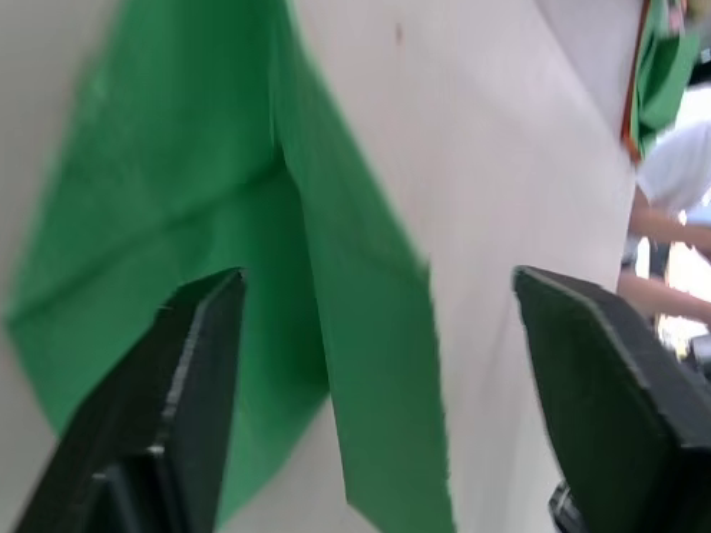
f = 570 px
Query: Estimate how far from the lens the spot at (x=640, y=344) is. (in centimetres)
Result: Roughly 6.9 centimeters.
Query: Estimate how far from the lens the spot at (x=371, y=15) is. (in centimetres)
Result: Roughly 16.5 centimeters.
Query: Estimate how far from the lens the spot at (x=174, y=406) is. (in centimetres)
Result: Roughly 6.2 centimeters.
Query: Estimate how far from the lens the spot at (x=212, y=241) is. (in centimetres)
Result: Roughly 12.1 centimeters.
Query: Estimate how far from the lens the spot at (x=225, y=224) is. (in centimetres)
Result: Roughly 12.3 centimeters.
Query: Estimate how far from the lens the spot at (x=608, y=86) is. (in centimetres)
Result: Roughly 41.5 centimeters.
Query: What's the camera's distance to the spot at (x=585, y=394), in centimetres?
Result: Roughly 7.4 centimeters.
